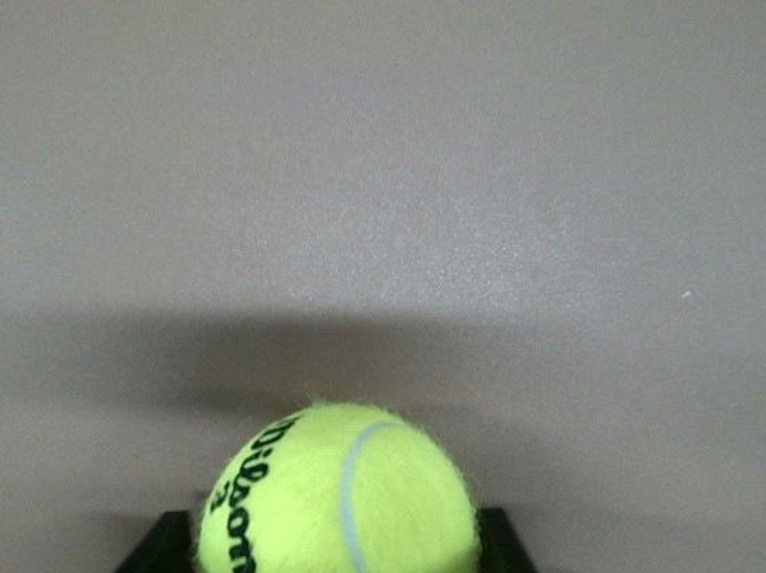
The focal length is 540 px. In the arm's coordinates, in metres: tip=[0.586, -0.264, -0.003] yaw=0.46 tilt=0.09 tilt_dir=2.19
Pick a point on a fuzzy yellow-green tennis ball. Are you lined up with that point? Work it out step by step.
Fuzzy yellow-green tennis ball: at (337, 550)
Where the gripper would land: (335, 531)
Offset right in the image ≈ 0.005 m
Offset up in the image ≈ 0.017 m, ignoring height (the point only appears below the landing spot because of the viewpoint)
Image right, in the arm's axes = (cos(yaw), sin(yaw)) = (cos(0.46), sin(0.46)) = (0.896, 0.444)
Image up, in the arm's axes = (-sin(yaw), cos(yaw)) = (-0.444, 0.896)
Move = offset right × image right + offset up × image up = 0.005 × (0.896, 0.444) + 0.017 × (-0.444, 0.896) = (-0.003, 0.017) m
New position = tip + move = (0.586, -0.264) + (-0.003, 0.017) = (0.583, -0.247) m
Distance to move = √((-0.003)² + 0.017²) = 0.017 m
Lined up (within 0.02 m)? 0.017 < 0.02, so yes
